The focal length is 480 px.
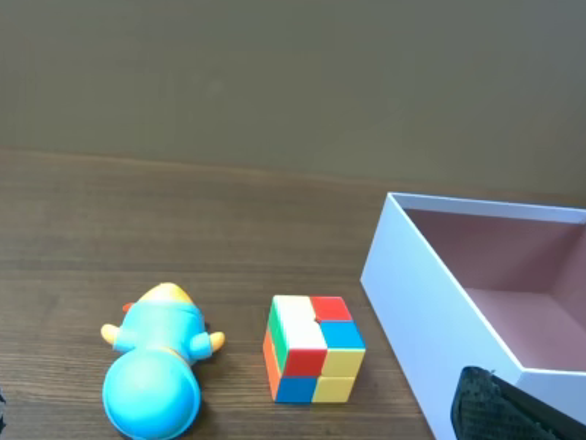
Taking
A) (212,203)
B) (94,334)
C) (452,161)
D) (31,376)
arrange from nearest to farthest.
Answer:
(31,376)
(94,334)
(212,203)
(452,161)

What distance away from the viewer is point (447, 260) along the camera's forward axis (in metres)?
0.44

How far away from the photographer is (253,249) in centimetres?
46.0

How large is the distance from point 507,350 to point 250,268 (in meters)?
0.23

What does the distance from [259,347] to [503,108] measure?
1.599 ft

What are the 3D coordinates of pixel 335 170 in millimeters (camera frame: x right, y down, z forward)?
(55, -67, 657)

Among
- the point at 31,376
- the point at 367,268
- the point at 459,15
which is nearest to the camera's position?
the point at 31,376

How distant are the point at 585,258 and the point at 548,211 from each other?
0.06 metres

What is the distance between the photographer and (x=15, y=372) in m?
0.28

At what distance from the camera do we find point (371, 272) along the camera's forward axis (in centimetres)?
41.8

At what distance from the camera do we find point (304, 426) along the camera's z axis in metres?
0.29

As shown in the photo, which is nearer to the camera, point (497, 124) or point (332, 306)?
point (332, 306)

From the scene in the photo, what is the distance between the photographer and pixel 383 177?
0.68 metres

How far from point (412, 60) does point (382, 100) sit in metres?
0.06

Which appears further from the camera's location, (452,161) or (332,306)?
(452,161)

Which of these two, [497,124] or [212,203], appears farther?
[497,124]

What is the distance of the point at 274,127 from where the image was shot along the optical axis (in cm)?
61.1

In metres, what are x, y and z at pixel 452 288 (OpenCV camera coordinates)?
(0.093, 0.041, 0.296)

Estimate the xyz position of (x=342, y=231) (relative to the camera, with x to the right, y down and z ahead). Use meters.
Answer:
(0.052, 0.013, 0.522)

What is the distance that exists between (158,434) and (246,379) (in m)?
0.08

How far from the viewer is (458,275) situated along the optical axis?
1.489 feet

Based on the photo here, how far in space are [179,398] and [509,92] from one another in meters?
0.58

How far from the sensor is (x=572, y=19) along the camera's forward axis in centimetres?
60.8
